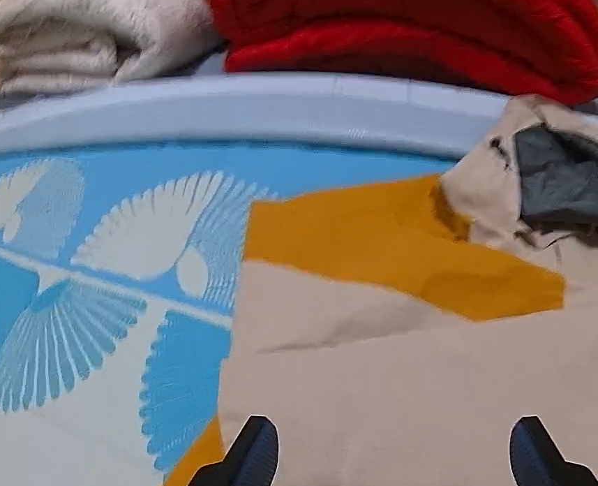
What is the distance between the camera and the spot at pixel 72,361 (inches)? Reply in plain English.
Along the camera's viewing axis, the spot at pixel 72,361 is 13.1 in out.

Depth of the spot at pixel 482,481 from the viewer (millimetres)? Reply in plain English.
The estimated depth of the spot at pixel 482,481 from the camera is 226 mm.

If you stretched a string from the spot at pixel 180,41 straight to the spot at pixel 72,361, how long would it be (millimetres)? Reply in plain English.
From the spot at pixel 180,41 to the spot at pixel 72,361 it is 471 mm.

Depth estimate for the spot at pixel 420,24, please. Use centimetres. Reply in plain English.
From where the picture was taken, the spot at pixel 420,24 is about 51.0 cm away.

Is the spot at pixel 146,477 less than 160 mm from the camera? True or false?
false

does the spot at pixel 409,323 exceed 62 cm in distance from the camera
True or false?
false

